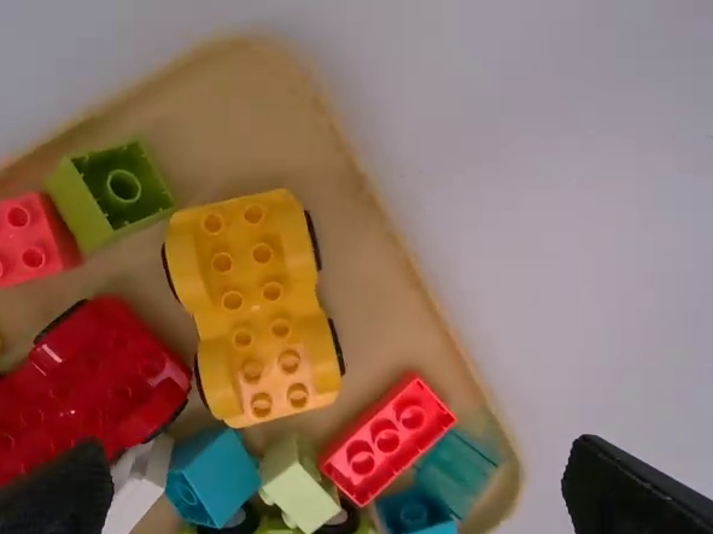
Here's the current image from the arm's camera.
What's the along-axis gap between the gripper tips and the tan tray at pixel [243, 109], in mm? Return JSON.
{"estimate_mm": 147}
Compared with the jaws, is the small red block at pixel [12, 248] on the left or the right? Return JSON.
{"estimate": "left"}
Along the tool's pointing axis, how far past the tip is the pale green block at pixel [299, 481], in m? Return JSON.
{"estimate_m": 0.078}
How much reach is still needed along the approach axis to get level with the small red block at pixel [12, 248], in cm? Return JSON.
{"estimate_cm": 10.5}
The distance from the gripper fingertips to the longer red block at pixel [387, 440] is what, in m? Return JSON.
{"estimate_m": 0.140}
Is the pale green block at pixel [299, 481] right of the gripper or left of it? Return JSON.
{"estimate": "left"}
